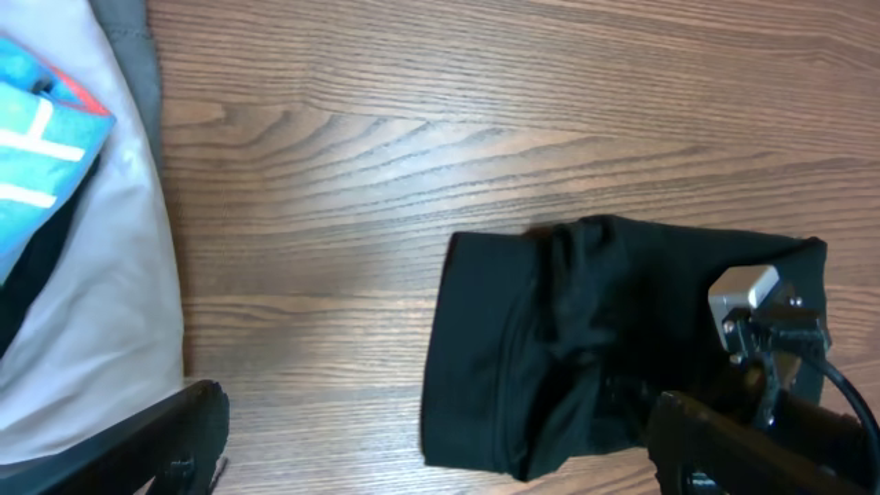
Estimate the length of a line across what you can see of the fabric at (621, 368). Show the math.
Real span ~ 18.3 cm
Opposite edges: (612, 449), (638, 221)
Apparent span = sqrt((638 - 612)**2 + (449 - 221)**2) = 229 px
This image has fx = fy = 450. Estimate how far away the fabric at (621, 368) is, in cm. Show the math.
Depth = focal length * real span / apparent span = 450 * 18.3 / 229 = 36.0 cm
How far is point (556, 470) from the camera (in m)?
0.375
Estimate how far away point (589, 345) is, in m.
0.343
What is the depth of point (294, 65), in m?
0.286
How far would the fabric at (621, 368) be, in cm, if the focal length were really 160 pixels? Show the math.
Depth = focal length * real span / apparent span = 160 * 18.3 / 229 = 12.8 cm
